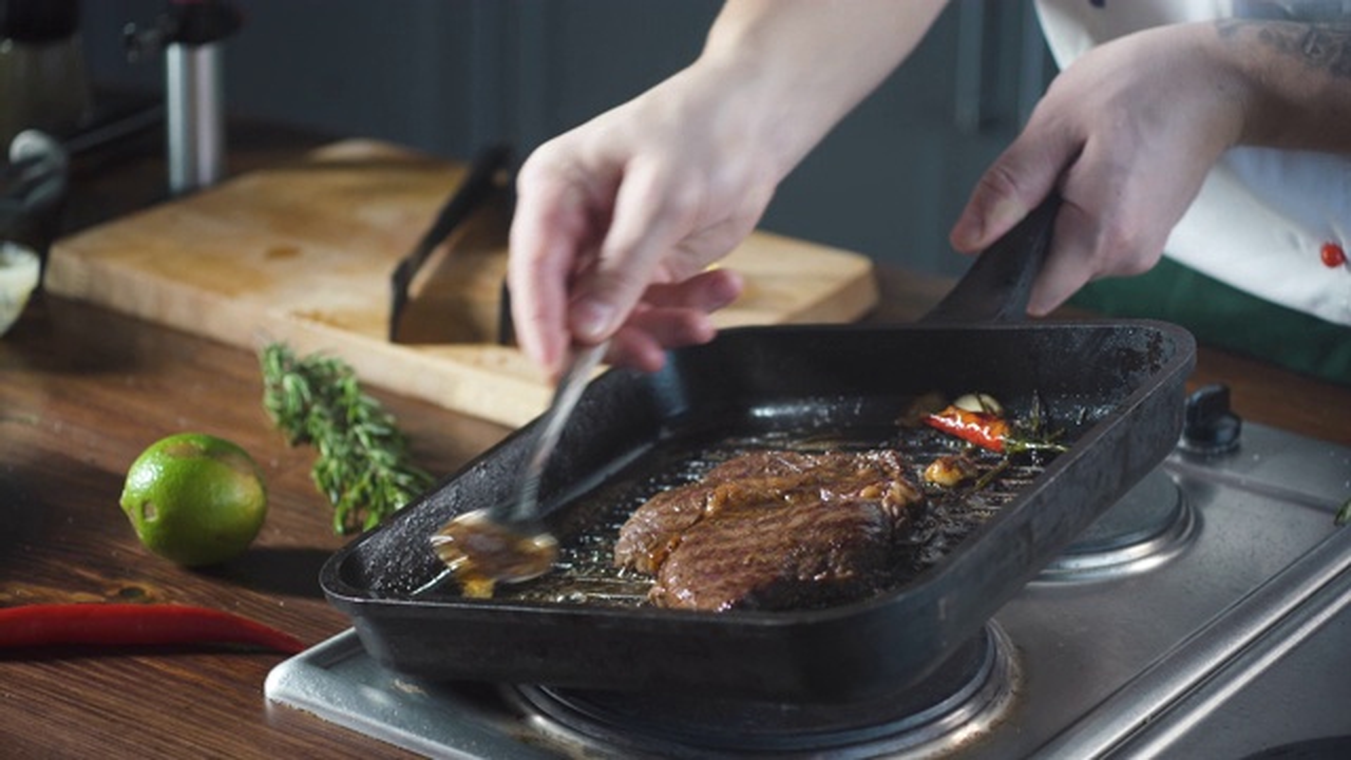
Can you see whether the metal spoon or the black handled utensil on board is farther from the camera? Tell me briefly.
It would be the black handled utensil on board.
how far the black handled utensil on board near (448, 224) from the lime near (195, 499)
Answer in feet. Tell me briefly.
Close to 1.3ft.
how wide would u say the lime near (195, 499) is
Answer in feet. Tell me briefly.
Around 0.2ft across.
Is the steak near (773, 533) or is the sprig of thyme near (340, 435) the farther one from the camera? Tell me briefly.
The sprig of thyme, it's more distant.
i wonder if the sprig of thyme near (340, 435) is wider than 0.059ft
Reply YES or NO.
YES
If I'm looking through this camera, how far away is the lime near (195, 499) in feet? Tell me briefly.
Maybe 4.0ft.
